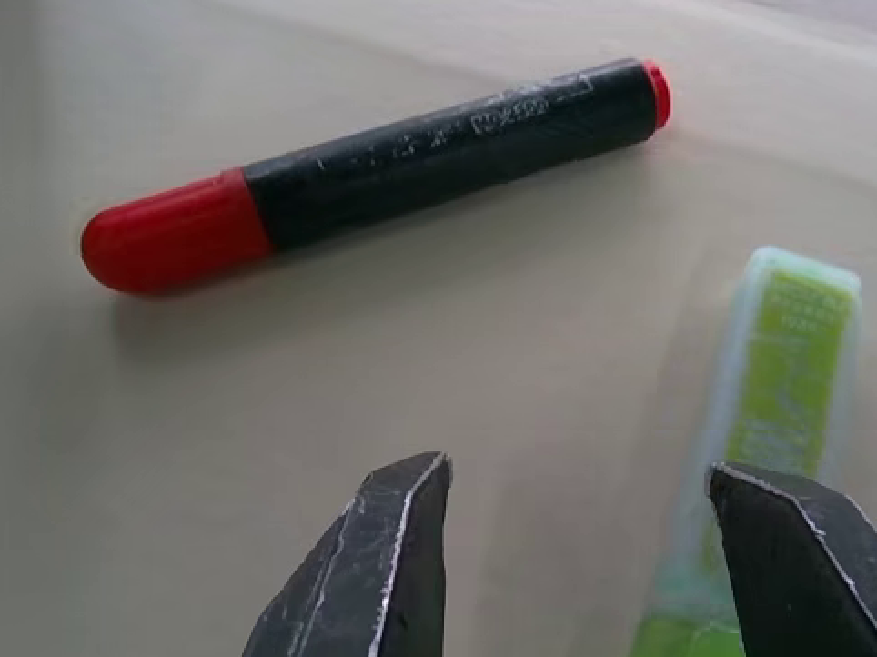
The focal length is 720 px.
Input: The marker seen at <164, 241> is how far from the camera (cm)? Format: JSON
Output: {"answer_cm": 13.2}
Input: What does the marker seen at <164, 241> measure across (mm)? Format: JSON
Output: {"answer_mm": 17}
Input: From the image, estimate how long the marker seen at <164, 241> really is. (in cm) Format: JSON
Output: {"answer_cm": 11.9}
